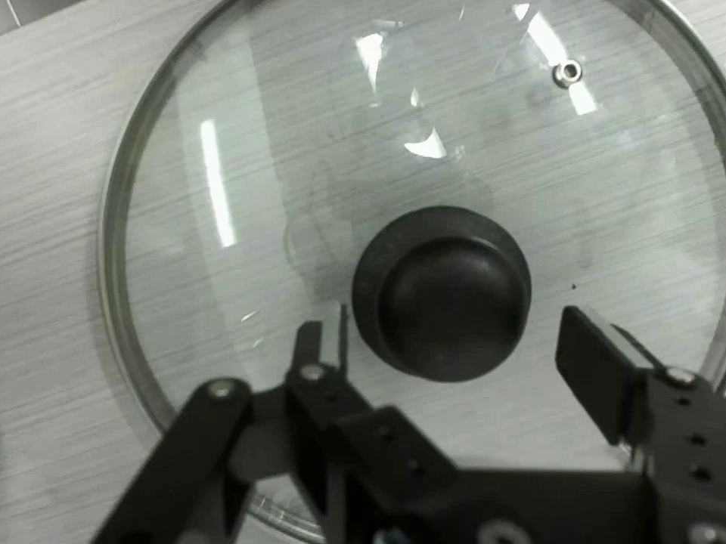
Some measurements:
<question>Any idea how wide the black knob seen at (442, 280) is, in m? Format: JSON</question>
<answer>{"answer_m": 0.058}</answer>
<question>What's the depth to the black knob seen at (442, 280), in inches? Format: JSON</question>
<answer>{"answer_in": 6.8}</answer>
